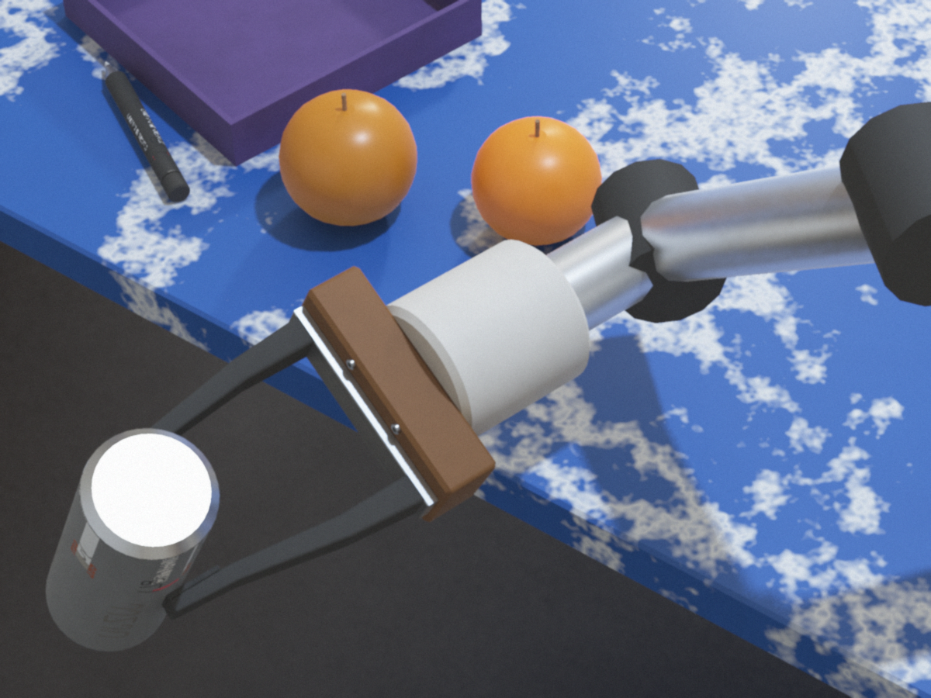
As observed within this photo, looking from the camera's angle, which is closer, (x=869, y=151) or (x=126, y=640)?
(x=869, y=151)

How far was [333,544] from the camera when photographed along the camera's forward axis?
0.897 metres

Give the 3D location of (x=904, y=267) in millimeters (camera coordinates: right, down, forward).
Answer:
(160, -30, 791)

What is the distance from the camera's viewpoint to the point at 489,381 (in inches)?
36.37

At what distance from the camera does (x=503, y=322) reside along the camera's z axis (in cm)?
92.9

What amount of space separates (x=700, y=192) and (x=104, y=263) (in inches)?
13.66

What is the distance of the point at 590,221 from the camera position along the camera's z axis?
1.151m

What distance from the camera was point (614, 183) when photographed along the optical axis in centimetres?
100.7

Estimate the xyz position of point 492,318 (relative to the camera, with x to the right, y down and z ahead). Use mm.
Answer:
(11, -13, 927)

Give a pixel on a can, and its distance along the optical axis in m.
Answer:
(130,537), 0.810 m

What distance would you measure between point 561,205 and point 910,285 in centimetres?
32.5

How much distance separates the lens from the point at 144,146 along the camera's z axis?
3.876 ft

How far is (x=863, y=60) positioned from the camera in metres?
1.239

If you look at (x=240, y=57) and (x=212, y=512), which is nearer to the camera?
(x=212, y=512)

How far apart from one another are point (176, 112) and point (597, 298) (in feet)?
1.140

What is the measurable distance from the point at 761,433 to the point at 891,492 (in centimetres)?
6.9

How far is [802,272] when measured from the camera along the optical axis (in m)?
1.123

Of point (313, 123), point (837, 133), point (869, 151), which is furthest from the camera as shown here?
point (837, 133)
